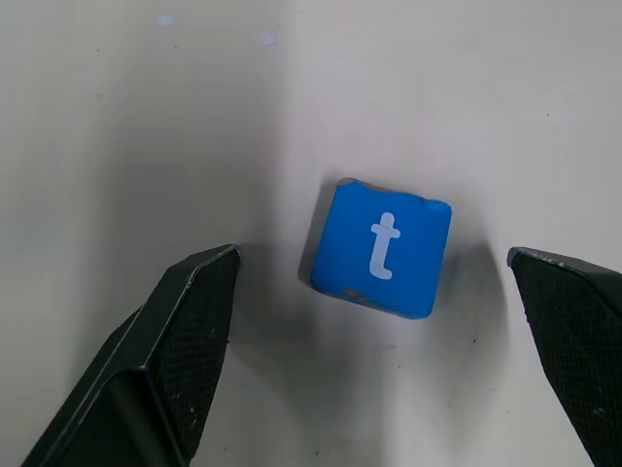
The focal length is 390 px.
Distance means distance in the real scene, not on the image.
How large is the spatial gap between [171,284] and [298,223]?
53 millimetres

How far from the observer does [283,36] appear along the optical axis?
0.446 feet

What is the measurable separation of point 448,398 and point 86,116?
5.49 inches

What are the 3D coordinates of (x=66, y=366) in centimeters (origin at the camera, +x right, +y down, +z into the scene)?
(-6.3, 3.5, 10.0)

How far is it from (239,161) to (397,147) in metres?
0.052

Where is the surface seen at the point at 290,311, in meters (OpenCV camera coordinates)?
(-0.004, 0.022, 0.108)

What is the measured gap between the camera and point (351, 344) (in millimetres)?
107

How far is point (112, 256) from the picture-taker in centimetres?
11.0

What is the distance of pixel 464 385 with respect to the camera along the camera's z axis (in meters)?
0.106

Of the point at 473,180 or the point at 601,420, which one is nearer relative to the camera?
the point at 601,420

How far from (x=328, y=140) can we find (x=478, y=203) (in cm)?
5.3

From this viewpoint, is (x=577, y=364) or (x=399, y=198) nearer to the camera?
(x=577, y=364)

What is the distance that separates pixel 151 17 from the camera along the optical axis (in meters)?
0.133

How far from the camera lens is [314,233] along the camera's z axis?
4.57 inches

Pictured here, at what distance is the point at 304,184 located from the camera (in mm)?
121

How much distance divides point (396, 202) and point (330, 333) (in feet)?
0.133

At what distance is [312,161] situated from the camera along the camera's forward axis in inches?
4.89

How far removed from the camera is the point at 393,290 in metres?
0.098

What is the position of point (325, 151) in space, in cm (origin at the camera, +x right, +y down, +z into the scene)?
(0.6, -2.7, 12.6)

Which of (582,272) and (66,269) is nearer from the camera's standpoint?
(582,272)

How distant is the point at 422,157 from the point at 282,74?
0.056 metres
